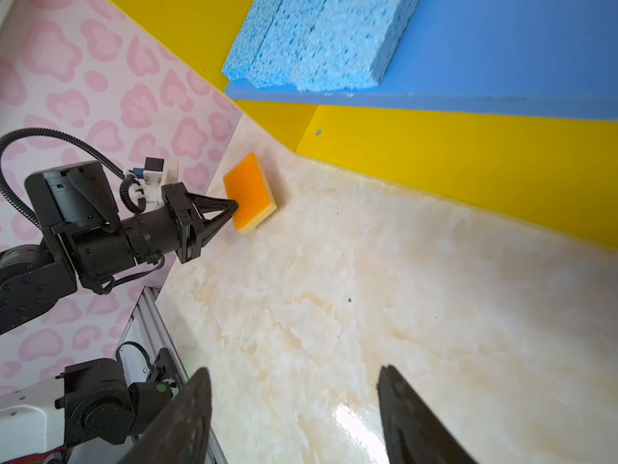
1. is the blue board located at (566, 49) right of your jaws? Answer yes or no.
yes
2. For a robot that picked up the light blue sponge located at (299, 9), which way would it carry it to reach the blue board located at (566, 49), left or right in the frame?
right
3. Toward which side of the photo does the orange sponge located at (245, 181) have to be moved to sit in line with the gripper?
right
4. To get to the light blue sponge located at (299, 9), what vertical direction in the photo does the orange sponge located at (245, 181) need to move in?
up
5. Camera-relative depth: does the orange sponge located at (245, 181) move closer or farther to get to the blue board located at (566, 49)?
closer
6. Seen from the camera, does the blue board located at (566, 49) appear closer or farther than the light blue sponge located at (299, 9)?
closer
